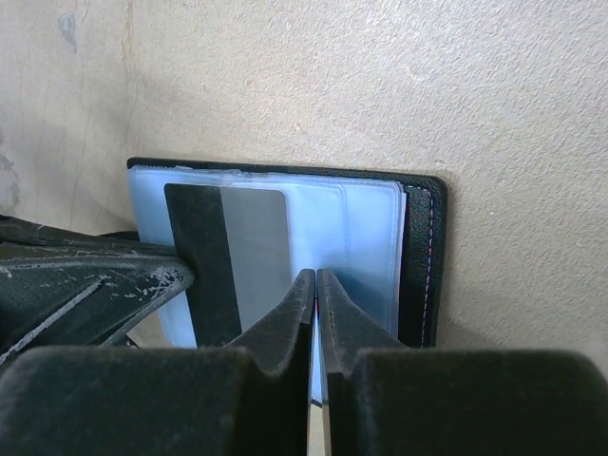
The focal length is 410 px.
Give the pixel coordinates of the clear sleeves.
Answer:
(357, 223)

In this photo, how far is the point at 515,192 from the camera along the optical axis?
0.352 ft

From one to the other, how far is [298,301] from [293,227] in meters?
0.046

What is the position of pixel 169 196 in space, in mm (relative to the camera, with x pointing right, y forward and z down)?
(-58, 180, -14)

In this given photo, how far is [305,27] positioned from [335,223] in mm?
63

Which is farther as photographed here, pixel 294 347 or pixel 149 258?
pixel 149 258

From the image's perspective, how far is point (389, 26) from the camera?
11.5 cm

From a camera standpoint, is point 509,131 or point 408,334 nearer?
point 509,131

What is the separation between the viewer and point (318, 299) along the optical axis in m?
0.120

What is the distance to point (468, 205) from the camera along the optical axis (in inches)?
4.57

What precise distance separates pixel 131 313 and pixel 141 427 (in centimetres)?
16.0

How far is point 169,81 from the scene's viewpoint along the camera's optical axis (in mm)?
177

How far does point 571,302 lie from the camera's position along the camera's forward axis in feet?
0.349

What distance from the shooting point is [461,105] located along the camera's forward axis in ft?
0.359

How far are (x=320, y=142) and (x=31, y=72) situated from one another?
8.13 inches

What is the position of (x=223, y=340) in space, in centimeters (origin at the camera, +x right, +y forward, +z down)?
(-3.7, 19.1, 5.2)

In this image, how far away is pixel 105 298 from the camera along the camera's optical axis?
0.171 meters

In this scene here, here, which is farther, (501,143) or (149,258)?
(149,258)
